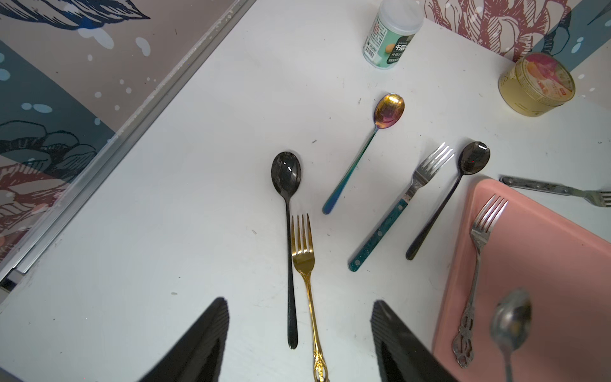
Between point x=298, y=287 and the tin at x=537, y=86, the object deeper in the scene is the tin at x=537, y=86.
The black spoon at x=286, y=172 is at a depth of 27.2 cm.
A string stretched from the small jar at x=390, y=36 to the black spoon at x=286, y=172 would measure 25.1 cm.
Between the held spoon at x=510, y=317 and the rainbow spoon at x=390, y=107, the lens is nearest to the held spoon.
